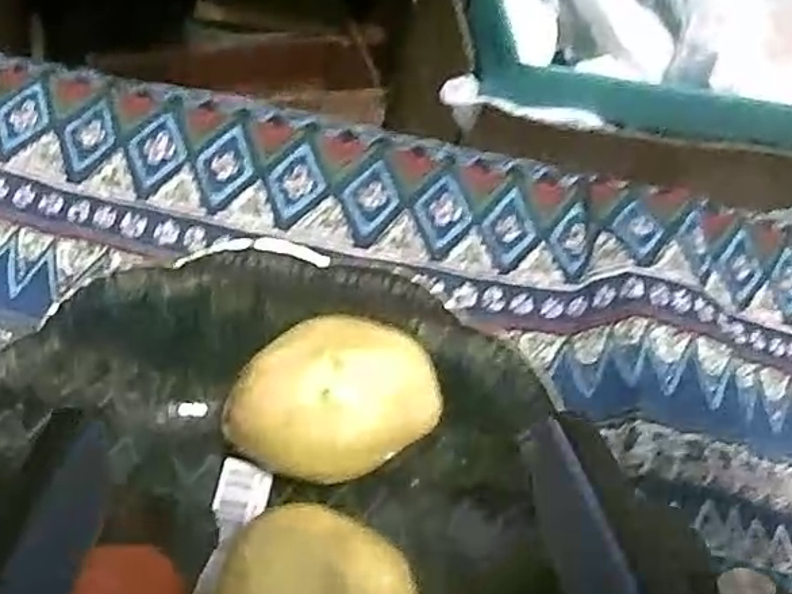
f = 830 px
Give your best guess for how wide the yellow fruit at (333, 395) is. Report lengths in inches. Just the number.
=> 3.0
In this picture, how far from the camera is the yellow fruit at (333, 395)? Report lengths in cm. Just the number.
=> 28.5
